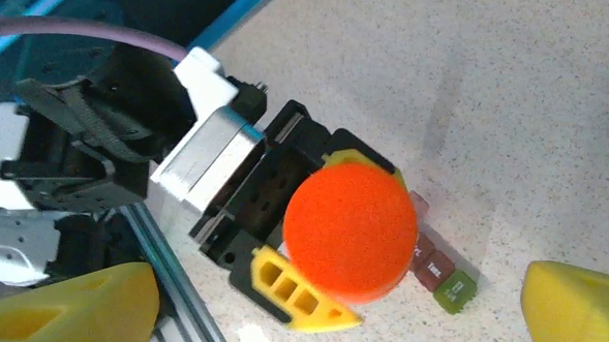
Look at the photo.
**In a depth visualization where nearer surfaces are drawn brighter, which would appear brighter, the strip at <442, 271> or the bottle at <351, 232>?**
The bottle

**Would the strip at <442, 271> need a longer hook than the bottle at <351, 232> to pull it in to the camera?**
Yes

